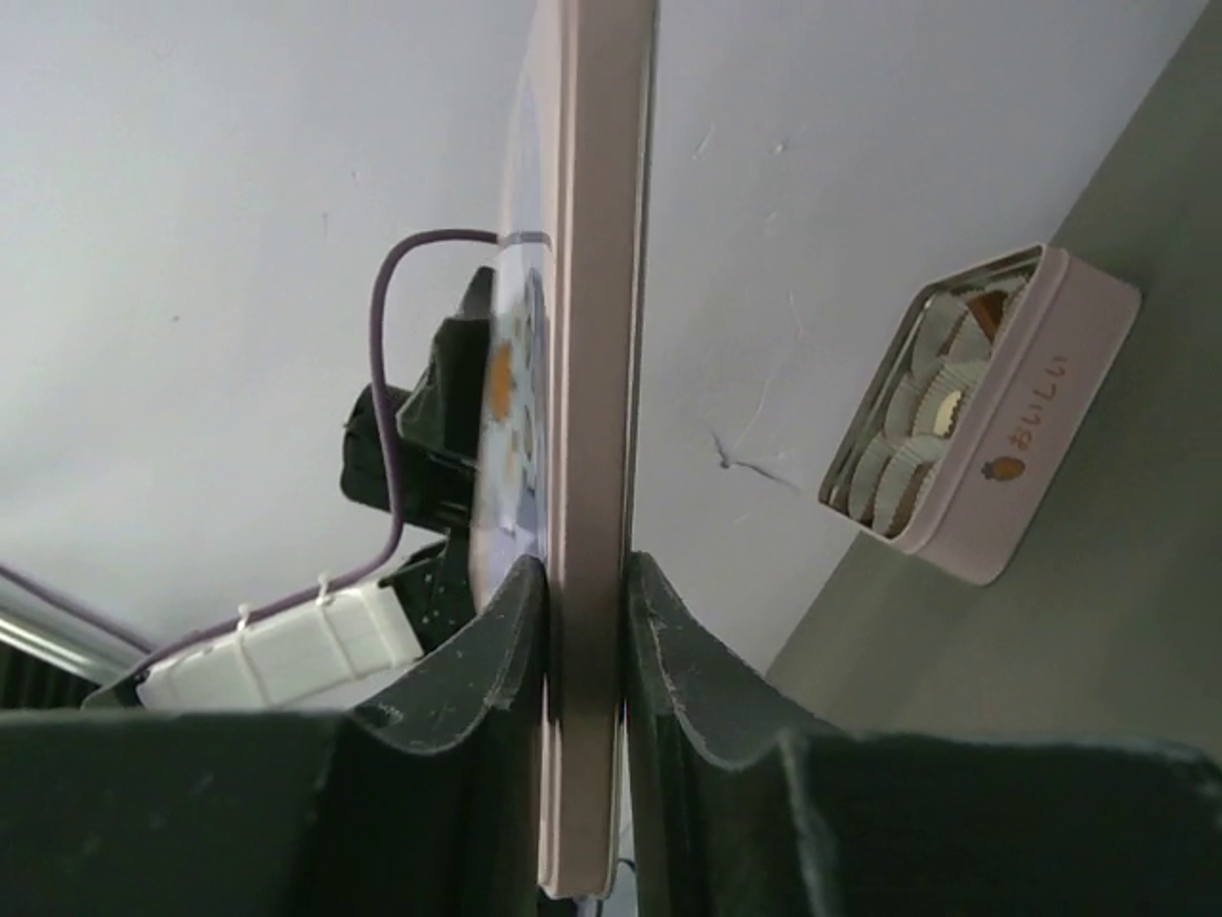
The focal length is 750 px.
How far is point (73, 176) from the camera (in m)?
0.658
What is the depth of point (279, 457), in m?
0.740
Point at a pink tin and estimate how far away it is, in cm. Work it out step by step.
Location: (982, 390)
Opposite edges: (900, 549), (1055, 248)
Apparent size = √((1055 − 900)² + (549 − 248)²) = 339 px
Actual size ≈ 17.7 cm
Distance from the camera = focal length × actual size ÷ apparent size = 750 × 17.7 ÷ 339 = 39.2 cm
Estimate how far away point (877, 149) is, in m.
0.568
